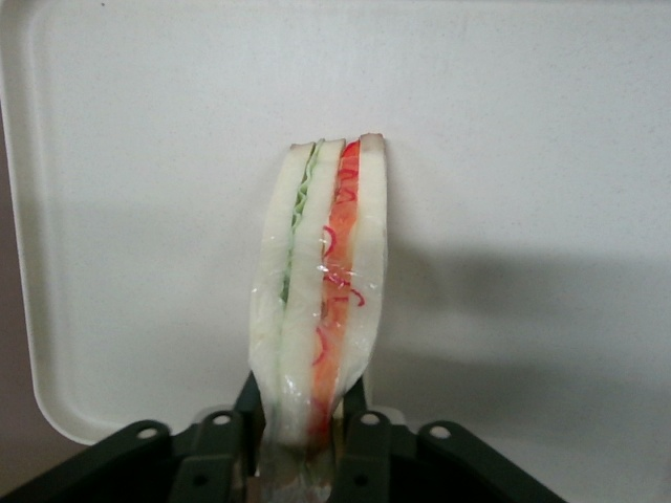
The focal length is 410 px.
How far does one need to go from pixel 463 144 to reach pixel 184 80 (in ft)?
0.47

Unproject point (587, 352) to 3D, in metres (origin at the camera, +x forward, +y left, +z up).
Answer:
(0.203, -0.125, -0.048)

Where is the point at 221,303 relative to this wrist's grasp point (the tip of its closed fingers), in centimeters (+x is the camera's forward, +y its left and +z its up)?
(6.6, 5.4, 2.6)

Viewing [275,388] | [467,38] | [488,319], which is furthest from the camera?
[488,319]

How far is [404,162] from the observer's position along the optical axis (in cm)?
19.8

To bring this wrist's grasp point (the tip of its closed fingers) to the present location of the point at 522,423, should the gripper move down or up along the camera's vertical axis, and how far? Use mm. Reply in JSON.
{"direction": "down", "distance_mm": 37}

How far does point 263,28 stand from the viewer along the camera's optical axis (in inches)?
7.67

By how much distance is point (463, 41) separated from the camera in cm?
18.3

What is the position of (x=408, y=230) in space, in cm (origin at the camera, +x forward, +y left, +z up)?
(20.4, -3.5, 1.4)

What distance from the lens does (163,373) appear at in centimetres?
24.6

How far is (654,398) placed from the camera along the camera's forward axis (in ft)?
0.66

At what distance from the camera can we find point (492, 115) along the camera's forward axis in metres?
0.19

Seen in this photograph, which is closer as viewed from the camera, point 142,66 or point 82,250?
point 142,66

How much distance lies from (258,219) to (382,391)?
0.380ft

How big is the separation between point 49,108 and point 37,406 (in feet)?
0.62

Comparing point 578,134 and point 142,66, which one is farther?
point 142,66

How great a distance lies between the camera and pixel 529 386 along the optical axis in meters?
0.21

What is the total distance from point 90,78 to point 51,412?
20.6cm

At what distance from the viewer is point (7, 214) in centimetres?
24.0

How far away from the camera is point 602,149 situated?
0.18 meters

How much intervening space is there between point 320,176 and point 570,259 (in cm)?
12.7

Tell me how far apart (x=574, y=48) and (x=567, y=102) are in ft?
0.07

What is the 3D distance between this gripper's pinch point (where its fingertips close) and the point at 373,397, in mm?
75

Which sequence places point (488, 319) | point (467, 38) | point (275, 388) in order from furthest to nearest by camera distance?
point (488, 319)
point (467, 38)
point (275, 388)

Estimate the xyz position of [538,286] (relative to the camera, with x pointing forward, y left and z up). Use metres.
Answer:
(0.200, -0.099, -0.015)

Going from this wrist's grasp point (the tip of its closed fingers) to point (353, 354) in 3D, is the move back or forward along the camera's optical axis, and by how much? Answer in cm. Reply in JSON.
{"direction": "back", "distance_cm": 2.7}

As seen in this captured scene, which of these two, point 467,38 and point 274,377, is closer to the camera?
point 274,377
